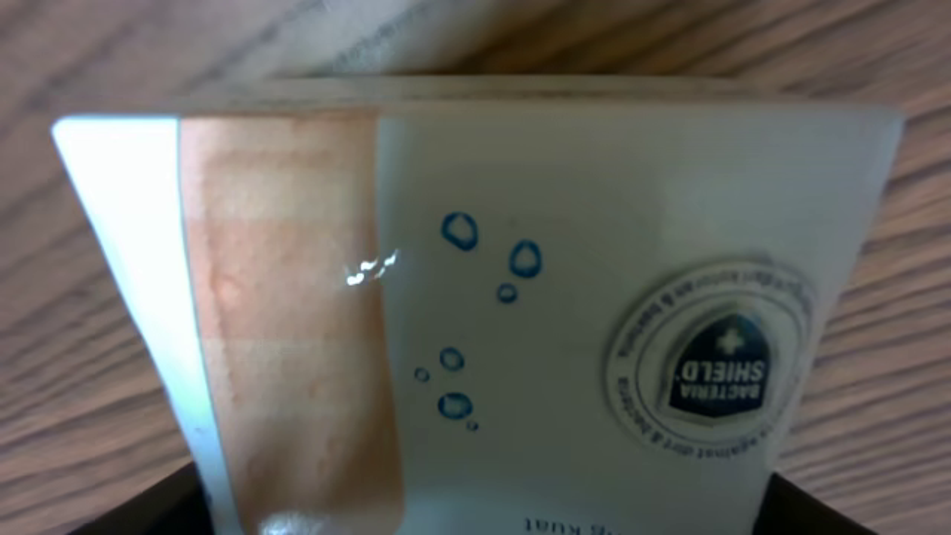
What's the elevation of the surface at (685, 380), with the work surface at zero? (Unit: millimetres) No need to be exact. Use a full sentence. Relative to the work surface, the height of the surface at (685, 380) is 42 mm.
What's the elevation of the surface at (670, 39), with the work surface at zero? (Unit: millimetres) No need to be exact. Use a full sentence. Measured up from the work surface, the surface at (670, 39) is at 0 mm.
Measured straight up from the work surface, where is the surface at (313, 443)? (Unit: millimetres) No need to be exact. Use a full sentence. Relative to the work surface, the height of the surface at (313, 443) is 41 mm.
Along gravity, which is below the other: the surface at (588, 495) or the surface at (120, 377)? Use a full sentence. The one that's lower is the surface at (120, 377).
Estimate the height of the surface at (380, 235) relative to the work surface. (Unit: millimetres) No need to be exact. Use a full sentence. Measured up from the work surface, the surface at (380, 235) is at 40 mm.
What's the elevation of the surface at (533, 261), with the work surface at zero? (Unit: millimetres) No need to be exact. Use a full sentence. Relative to the work surface, the height of the surface at (533, 261) is 40 mm.
